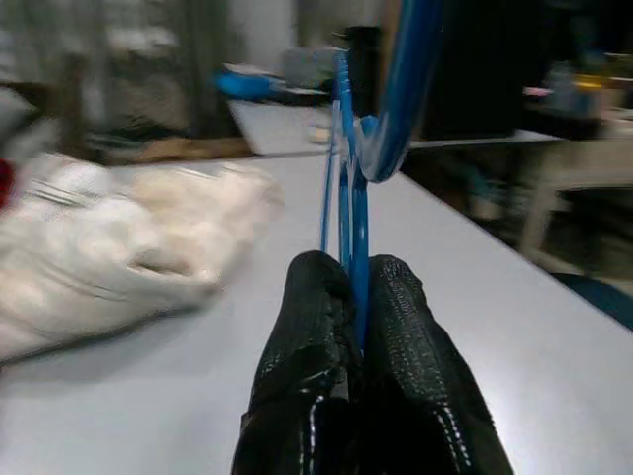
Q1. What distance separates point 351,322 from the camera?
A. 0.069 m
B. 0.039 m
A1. A. 0.069 m

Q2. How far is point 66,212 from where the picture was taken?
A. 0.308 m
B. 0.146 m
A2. A. 0.308 m

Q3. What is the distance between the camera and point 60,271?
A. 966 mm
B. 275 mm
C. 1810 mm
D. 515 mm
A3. B. 275 mm

